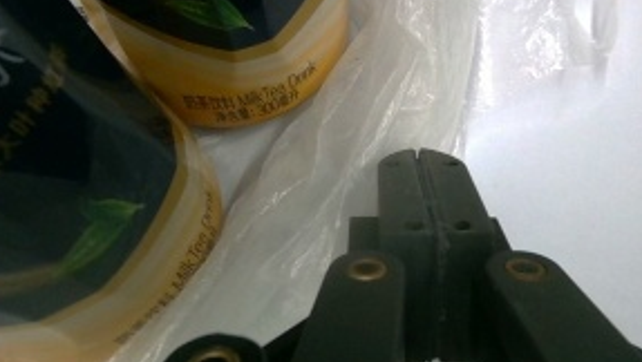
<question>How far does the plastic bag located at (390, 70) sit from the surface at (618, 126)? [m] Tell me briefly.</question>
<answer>0.064 m or so.</answer>
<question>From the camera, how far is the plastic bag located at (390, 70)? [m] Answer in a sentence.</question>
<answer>Its depth is about 0.114 m.</answer>
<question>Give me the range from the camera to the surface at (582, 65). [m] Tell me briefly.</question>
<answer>About 0.129 m from the camera.</answer>
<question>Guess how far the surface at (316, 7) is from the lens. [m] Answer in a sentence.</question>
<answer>The surface at (316, 7) sits about 0.101 m away.</answer>
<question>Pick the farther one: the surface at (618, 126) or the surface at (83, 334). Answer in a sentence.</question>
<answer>The surface at (618, 126) is more distant.</answer>
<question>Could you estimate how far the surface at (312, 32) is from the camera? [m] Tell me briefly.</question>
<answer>Approximately 0.104 m.</answer>
